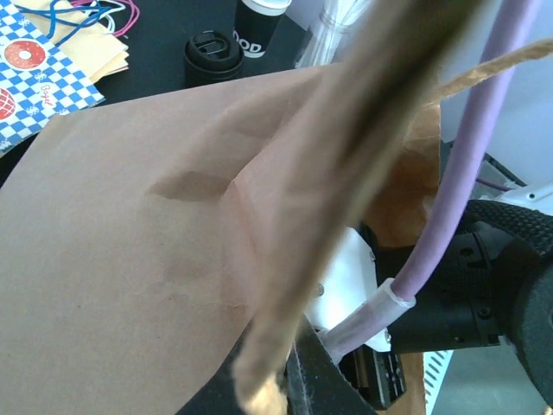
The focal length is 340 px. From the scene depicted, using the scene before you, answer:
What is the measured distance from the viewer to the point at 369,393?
0.500 feet

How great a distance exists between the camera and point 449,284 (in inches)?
6.33

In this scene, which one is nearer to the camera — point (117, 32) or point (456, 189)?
point (456, 189)

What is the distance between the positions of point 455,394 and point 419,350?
379 millimetres

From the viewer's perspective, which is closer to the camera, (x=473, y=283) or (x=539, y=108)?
(x=473, y=283)

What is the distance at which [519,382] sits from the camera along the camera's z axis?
0.50 m

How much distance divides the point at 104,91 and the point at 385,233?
1.521 ft

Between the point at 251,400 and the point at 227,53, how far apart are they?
51.0cm

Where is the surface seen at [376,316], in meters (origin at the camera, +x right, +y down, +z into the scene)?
(0.030, 0.033, 0.103)

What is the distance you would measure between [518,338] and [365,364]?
82mm

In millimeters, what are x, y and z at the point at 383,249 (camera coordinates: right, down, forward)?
(60, 22, 192)

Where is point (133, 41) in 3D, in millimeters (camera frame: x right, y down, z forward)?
(-232, -271, 539)

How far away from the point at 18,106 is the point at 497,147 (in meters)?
0.81

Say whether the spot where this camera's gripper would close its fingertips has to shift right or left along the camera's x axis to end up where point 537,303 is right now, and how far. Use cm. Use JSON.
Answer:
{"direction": "right", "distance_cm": 6.5}

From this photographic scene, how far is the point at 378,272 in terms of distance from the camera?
177 mm

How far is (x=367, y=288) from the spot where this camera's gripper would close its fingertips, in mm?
69

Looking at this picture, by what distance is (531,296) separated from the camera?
8.5 centimetres

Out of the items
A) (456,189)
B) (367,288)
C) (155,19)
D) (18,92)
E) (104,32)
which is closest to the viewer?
(456,189)

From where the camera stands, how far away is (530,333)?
0.09 meters

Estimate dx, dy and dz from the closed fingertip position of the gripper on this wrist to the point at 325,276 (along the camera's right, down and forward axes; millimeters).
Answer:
(18, -8, 34)

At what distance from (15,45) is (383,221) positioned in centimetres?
49.2

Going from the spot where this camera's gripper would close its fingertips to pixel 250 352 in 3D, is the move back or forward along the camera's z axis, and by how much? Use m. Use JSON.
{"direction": "back", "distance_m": 0.029}

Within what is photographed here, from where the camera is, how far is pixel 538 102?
0.59 meters

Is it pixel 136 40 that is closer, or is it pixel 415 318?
pixel 415 318

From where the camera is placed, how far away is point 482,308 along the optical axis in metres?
0.15

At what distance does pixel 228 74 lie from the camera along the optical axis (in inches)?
19.28

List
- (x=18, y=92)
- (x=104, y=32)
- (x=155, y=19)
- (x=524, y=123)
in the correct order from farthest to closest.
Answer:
(x=524, y=123) → (x=155, y=19) → (x=104, y=32) → (x=18, y=92)
